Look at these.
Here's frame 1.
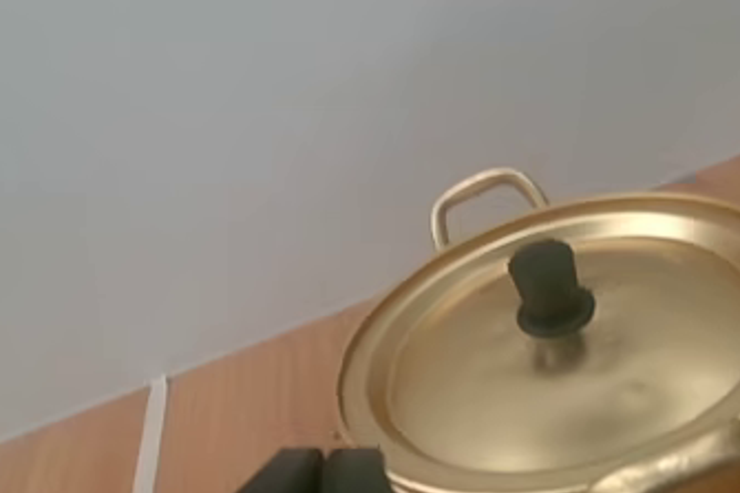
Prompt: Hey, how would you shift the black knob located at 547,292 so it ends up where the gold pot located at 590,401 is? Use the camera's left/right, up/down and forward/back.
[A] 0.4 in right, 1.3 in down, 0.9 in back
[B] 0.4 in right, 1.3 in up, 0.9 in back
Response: [A] 0.4 in right, 1.3 in down, 0.9 in back

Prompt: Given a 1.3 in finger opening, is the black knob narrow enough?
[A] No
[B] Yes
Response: [B] Yes

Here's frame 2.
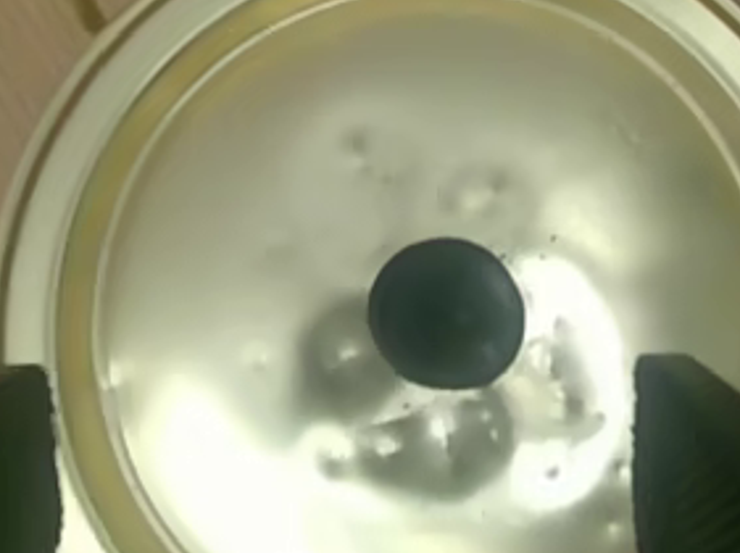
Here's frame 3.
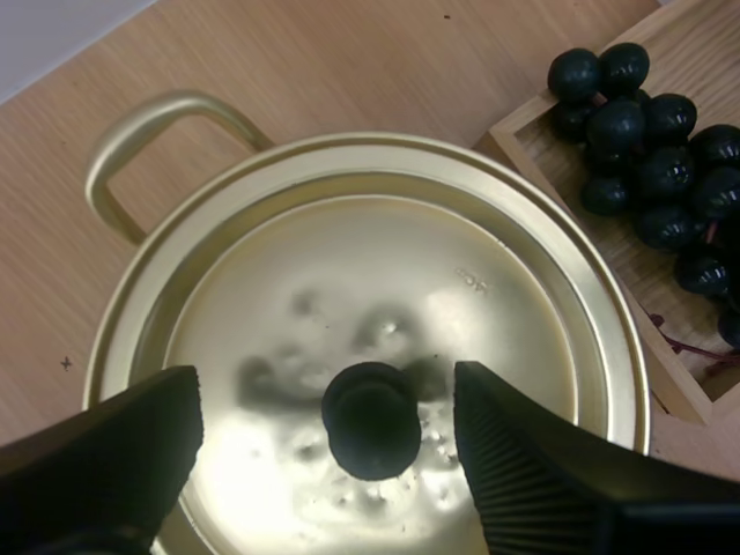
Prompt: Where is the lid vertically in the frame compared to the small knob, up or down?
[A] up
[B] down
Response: [A] up

